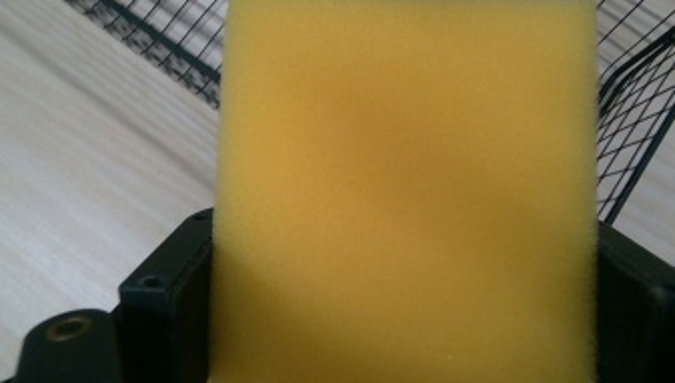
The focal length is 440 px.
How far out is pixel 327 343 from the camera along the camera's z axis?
0.074m

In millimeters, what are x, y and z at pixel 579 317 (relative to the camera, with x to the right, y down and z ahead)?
(42, 22, 74)

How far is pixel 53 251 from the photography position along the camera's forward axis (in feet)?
0.707

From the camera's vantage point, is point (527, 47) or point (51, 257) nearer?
point (527, 47)

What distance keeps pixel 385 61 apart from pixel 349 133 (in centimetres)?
1.4

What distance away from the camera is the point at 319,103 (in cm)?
7.5

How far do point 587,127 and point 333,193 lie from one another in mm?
46

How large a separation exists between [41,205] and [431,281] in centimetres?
22.1

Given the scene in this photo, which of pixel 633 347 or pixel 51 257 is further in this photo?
pixel 51 257

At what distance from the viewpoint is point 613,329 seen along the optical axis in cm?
7.1

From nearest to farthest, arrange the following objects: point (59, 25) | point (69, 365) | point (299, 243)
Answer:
point (69, 365)
point (299, 243)
point (59, 25)

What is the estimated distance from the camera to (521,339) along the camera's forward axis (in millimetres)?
73

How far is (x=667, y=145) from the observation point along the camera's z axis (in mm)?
220

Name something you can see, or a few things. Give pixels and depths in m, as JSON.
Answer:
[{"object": "yellow sponge", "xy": [407, 219], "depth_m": 0.074}]

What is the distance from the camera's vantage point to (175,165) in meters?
0.224

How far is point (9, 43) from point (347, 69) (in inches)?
9.82

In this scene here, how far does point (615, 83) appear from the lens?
228 millimetres

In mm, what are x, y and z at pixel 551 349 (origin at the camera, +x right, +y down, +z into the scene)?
(37, 27, 73)
